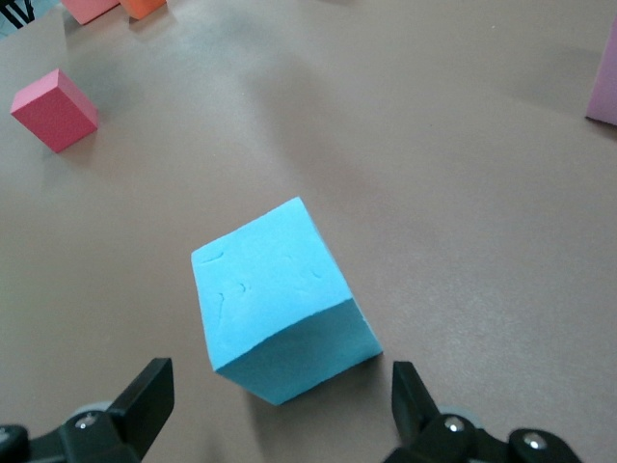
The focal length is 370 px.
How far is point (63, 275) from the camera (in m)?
0.296
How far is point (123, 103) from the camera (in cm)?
45.7
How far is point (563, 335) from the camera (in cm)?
15.8
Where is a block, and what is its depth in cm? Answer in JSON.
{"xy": [285, 327], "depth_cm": 13.2}
